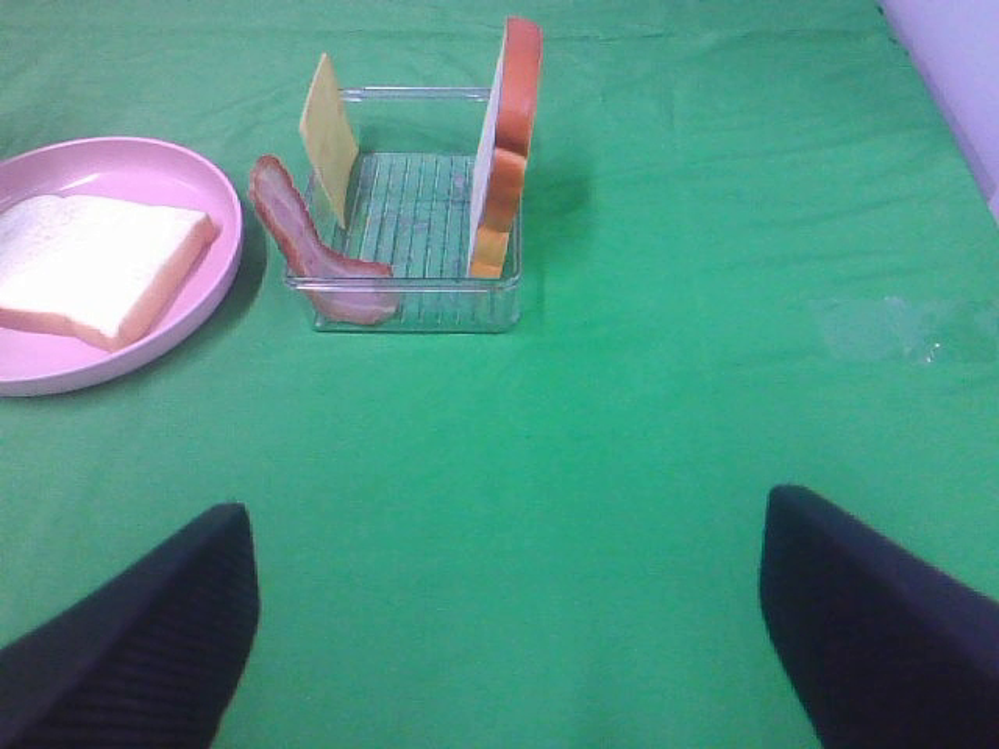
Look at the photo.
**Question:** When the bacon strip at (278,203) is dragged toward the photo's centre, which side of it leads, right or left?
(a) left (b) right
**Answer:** (b) right

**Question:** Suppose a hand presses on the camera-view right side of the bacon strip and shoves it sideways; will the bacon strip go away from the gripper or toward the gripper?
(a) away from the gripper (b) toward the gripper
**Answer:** (a) away from the gripper

